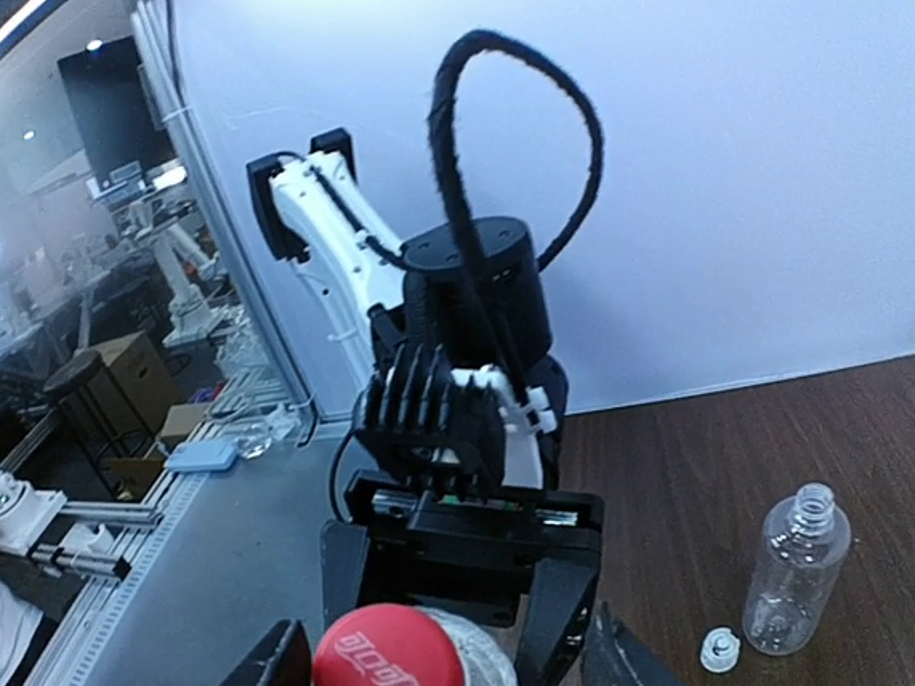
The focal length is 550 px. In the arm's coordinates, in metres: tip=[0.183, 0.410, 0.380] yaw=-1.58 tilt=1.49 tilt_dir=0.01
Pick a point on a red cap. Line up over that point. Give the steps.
Red cap: pixel (390, 685)
Going straight down, the gripper lands at: (447, 649)
Gap right in the picture ≈ -0.011 m
Gap up in the picture ≈ -0.007 m
Picture right, in the arm's axes = (cos(yaw), sin(yaw)) = (cos(-1.58), sin(-1.58)) = (-0.009, -1.000)
Picture up, in the arm's axes = (-sin(yaw), cos(yaw)) = (1.000, -0.009)
Move = gap right · picture right + gap up · picture up = -0.011 · (-0.009, -1.000) + (-0.007) · (1.000, -0.009) = (-0.007, 0.011) m
New position = tip + move = (0.183, 0.410) + (-0.007, 0.011) = (0.176, 0.421) m
Length of the move = √((-0.007)² + 0.011²) = 0.013 m
Lined up to begin with (within 0.02 m)? 0.013 < 0.02, so yes
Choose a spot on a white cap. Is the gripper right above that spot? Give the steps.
White cap: pixel (721, 648)
Going straight down, the gripper lands at: (447, 649)
Gap right in the picture ≈ 0.145 m
Gap up in the picture ≈ 0.148 m
Picture right, in the arm's axes = (cos(yaw), sin(yaw)) = (cos(-1.58), sin(-1.58)) = (-0.009, -1.000)
Picture up, in the arm's axes = (-sin(yaw), cos(yaw)) = (1.000, -0.009)
Move = gap right · picture right + gap up · picture up = 0.145 · (-0.009, -1.000) + 0.148 · (1.000, -0.009) = (0.147, -0.146) m
New position = tip + move = (0.183, 0.410) + (0.147, -0.146) = (0.330, 0.264) m
Length of the move = √(0.147² + (-0.146)²) = 0.207 m
Lined up (within 0.02 m)? 0.207 ≥ 0.02, so no
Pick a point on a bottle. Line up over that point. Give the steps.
Bottle: pixel (806, 532)
Going straight down, the gripper lands at: (447, 649)
Gap right in the picture ≈ 0.195 m
Gap up in the picture ≈ 0.146 m
Picture right, in the arm's axes = (cos(yaw), sin(yaw)) = (cos(-1.58), sin(-1.58)) = (-0.009, -1.000)
Picture up, in the arm's axes = (-sin(yaw), cos(yaw)) = (1.000, -0.009)
Move = gap right · picture right + gap up · picture up = 0.195 · (-0.009, -1.000) + 0.146 · (1.000, -0.009) = (0.144, -0.196) m
New position = tip + move = (0.183, 0.410) + (0.144, -0.196) = (0.327, 0.214) m
Length of the move = √(0.144² + (-0.196)²) = 0.243 m
Lined up to begin with (within 0.02 m)? 0.243 ≥ 0.02, so no
